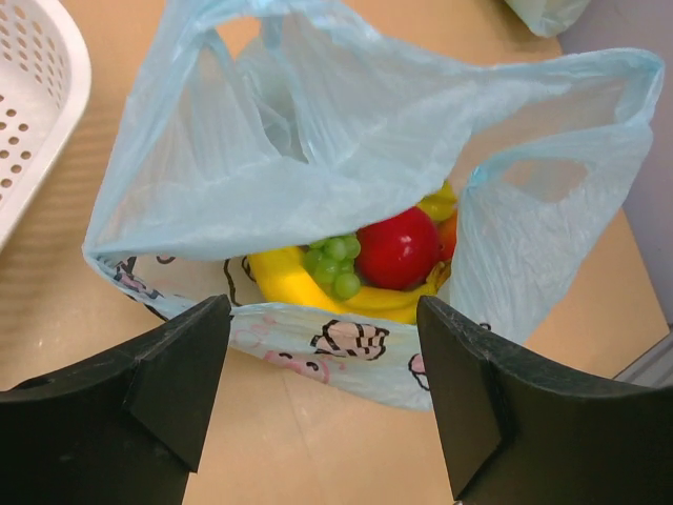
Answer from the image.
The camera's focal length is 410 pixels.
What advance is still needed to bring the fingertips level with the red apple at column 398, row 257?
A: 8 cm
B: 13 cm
B
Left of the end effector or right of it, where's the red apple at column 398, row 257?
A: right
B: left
A
